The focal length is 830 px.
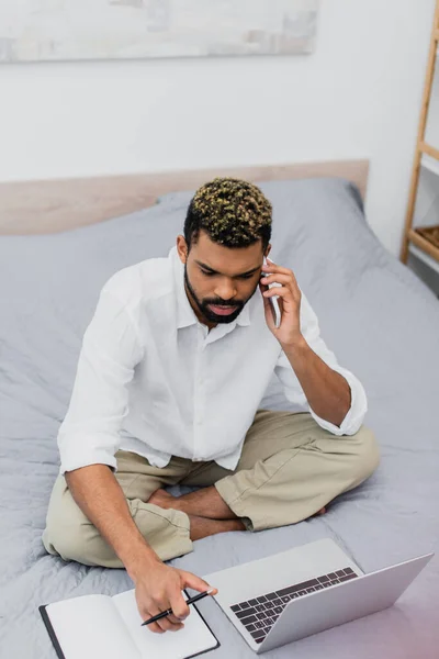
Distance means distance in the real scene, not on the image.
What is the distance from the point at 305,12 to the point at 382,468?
1.37 metres

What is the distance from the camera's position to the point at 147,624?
117 cm

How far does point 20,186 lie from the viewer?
2.32m

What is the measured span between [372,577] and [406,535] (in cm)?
32

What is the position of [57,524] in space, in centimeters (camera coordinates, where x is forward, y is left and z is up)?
(137, 27, -32)

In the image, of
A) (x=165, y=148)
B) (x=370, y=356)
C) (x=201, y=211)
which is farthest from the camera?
(x=165, y=148)

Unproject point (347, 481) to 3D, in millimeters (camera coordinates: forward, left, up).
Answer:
(1531, -235, -279)

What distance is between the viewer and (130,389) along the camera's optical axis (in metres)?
1.50

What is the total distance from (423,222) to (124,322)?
168 centimetres

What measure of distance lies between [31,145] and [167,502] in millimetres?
1211

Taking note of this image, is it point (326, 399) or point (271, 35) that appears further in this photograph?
point (271, 35)

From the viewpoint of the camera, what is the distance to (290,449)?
5.12 feet

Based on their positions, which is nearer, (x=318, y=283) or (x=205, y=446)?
(x=205, y=446)

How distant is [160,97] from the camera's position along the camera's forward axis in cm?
236

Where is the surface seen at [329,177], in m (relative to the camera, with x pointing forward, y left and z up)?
(2.53, -0.34, 0.46)

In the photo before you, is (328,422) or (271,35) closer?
(328,422)

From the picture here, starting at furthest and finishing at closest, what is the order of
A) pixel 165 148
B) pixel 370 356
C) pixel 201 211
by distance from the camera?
pixel 165 148 > pixel 370 356 > pixel 201 211

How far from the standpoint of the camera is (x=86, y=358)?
4.54 ft

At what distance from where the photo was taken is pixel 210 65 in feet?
7.75

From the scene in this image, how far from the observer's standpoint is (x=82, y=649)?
117 cm

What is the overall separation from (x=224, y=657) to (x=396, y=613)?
0.93 ft

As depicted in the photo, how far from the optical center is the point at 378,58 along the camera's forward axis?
8.25 feet

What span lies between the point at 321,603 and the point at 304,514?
356mm
